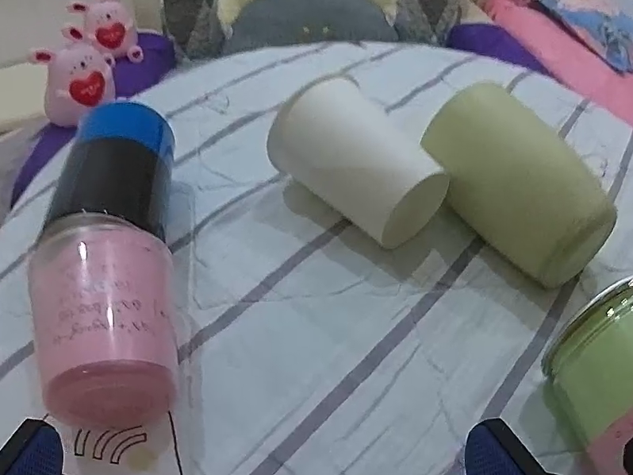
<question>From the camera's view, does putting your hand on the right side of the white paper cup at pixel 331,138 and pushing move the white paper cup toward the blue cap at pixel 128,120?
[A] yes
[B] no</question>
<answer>[A] yes</answer>
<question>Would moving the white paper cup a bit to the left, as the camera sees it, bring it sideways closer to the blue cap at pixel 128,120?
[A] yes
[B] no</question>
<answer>[A] yes</answer>
